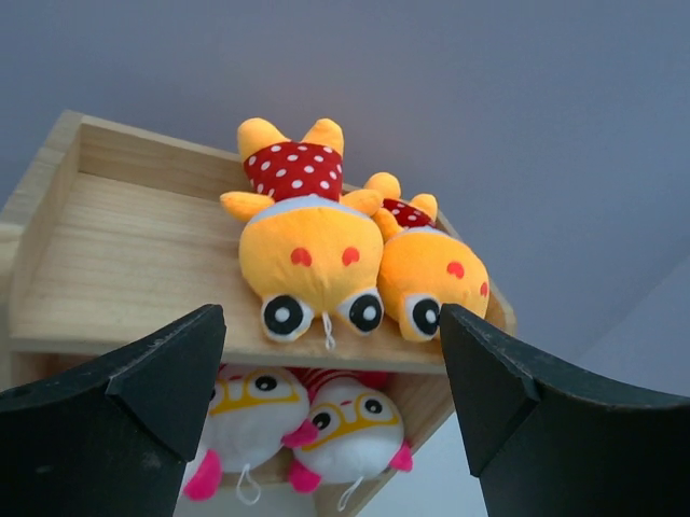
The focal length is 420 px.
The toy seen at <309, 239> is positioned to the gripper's left.
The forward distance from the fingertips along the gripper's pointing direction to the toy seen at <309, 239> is 12.3 cm.
